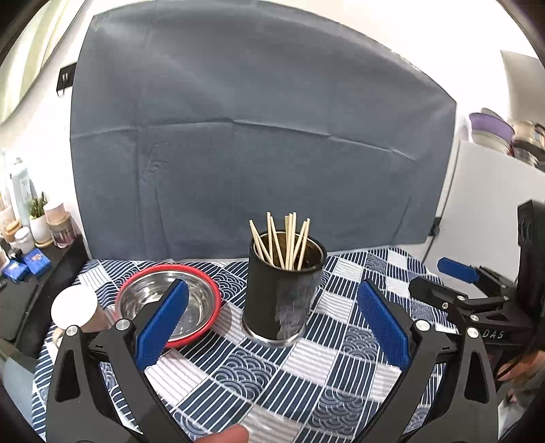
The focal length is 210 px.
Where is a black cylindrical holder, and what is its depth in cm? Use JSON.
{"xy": [279, 295], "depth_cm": 25.1}
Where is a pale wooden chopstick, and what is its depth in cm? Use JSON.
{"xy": [305, 235], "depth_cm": 31.8}
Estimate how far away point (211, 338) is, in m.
0.294
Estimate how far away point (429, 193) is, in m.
0.603
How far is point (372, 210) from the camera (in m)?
0.554
